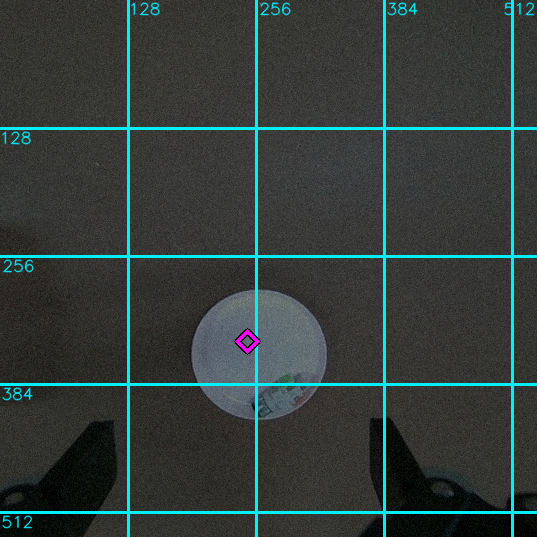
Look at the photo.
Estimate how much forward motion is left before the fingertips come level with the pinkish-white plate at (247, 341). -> Approx. 43 centimeters
